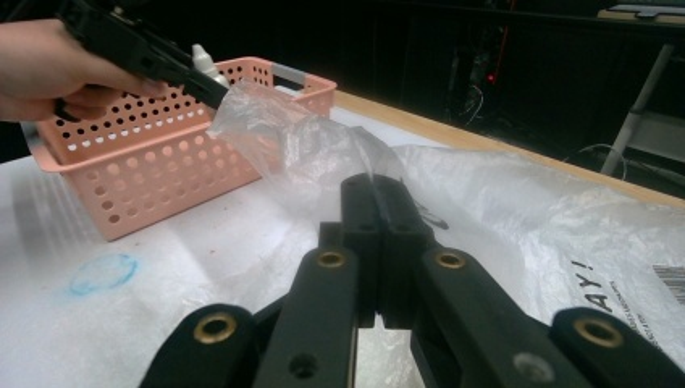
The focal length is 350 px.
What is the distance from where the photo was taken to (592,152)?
1489 mm

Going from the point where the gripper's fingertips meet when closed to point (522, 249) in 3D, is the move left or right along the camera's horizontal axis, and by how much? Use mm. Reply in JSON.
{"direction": "right", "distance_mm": 138}

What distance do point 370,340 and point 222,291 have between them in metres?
0.119

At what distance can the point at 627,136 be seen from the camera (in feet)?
4.453

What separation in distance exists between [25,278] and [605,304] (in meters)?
0.440

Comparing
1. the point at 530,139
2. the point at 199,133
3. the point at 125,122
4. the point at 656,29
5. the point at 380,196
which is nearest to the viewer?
the point at 380,196

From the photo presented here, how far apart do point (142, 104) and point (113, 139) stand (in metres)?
0.060

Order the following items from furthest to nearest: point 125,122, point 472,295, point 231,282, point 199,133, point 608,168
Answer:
point 608,168 > point 125,122 > point 199,133 > point 231,282 > point 472,295

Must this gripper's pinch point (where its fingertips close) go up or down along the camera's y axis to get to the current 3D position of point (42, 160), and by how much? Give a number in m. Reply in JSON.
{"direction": "up", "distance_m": 0.032}

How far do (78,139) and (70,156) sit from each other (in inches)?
0.89

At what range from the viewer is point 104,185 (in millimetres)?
288

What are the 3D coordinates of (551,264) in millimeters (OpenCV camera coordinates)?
(162, 55, 270)

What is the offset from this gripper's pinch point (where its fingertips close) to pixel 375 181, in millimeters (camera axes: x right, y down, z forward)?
(3, -11, 8)

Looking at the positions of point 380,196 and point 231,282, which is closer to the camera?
point 380,196

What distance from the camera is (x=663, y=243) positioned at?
0.910 feet

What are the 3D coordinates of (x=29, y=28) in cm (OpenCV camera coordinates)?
(-23.4, -12.4, 26.3)

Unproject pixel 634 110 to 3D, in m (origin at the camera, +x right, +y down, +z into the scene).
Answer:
(1.096, -0.311, 1.307)

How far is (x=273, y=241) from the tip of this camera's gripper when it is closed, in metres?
0.215

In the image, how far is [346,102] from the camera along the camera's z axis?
62.1 cm

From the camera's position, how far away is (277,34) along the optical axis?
106.9 cm

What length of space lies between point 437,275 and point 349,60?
1409 mm

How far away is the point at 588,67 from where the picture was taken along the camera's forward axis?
4.616 ft

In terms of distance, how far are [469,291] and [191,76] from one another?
1.050 ft

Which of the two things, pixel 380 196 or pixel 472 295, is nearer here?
pixel 472 295

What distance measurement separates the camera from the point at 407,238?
7.8 centimetres

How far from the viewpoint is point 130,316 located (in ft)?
0.823

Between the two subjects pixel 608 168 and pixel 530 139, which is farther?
pixel 530 139
